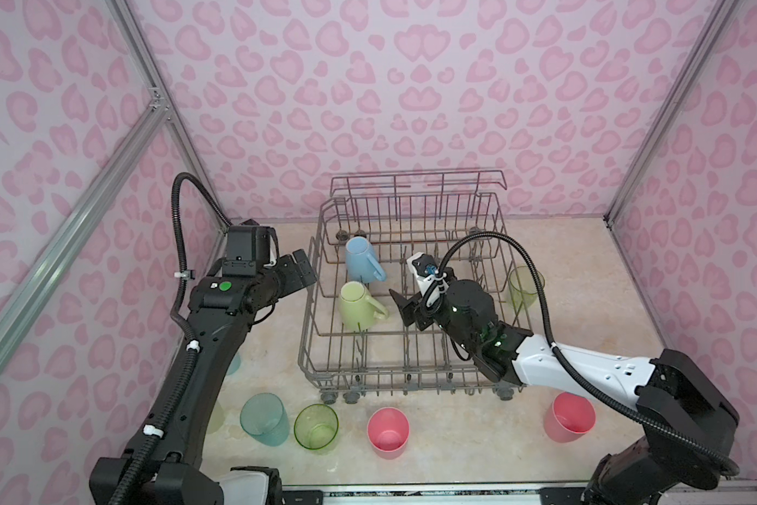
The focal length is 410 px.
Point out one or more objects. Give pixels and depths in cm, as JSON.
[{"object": "green transparent plastic cup", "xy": [316, 426], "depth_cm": 84.6}, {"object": "teal plastic cup front", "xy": [264, 417], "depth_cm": 75.7}]
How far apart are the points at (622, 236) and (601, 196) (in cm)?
14.2
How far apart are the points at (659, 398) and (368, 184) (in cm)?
88.9
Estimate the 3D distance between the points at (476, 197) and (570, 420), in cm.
56.0
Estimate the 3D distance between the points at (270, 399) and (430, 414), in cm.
33.0
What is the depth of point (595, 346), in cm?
96.8
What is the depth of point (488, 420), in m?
0.86
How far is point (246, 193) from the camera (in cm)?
118.5
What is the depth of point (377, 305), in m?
0.91
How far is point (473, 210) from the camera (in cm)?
110.3
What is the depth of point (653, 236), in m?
1.09
